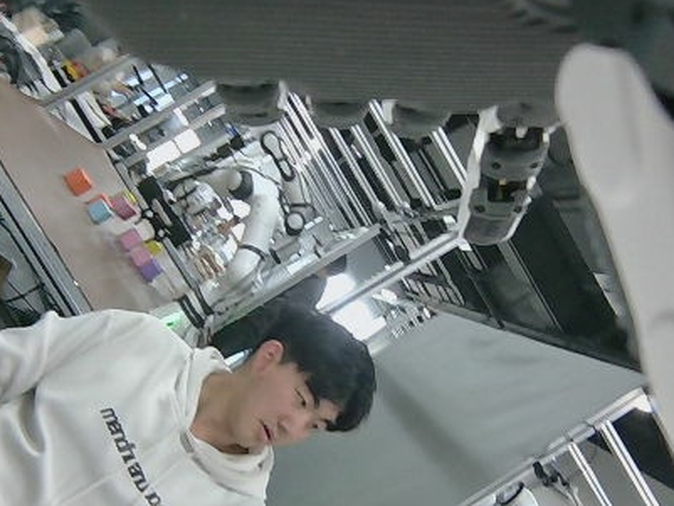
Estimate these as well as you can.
distance from camera to the seated person at pixel (143,479)? Answer in a sentence.
The range from the camera to the seated person at pixel (143,479) is 126 centimeters.
Using depth, how far is the spot at pixel (86,392) from the seated person at pixel (143,479)? Answer in a sentence.
A straight line from the spot at pixel (86,392) to the seated person at pixel (143,479) would be 17 centimeters long.
What's the difference between how far the spot at pixel (86,392) is and how far the spot at pixel (558,34) is from the camera? Answer in a sentence.
The depth of the spot at pixel (86,392) exceeds that of the spot at pixel (558,34) by 119 centimeters.
i need the depth for the spot at pixel (318,370)
Answer in a sentence.
The camera sees the spot at pixel (318,370) at a depth of 125 centimeters.
